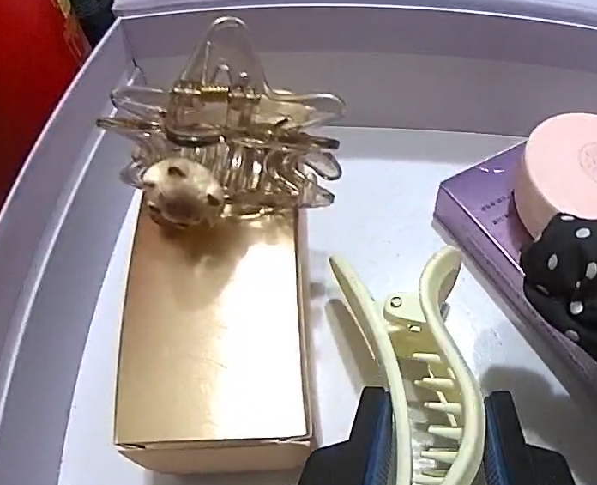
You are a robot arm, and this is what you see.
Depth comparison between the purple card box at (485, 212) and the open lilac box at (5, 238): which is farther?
the purple card box
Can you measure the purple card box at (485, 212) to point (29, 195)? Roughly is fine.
0.13 m
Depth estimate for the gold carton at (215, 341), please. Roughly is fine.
0.12 m
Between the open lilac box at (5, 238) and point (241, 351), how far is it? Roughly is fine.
0.07 m
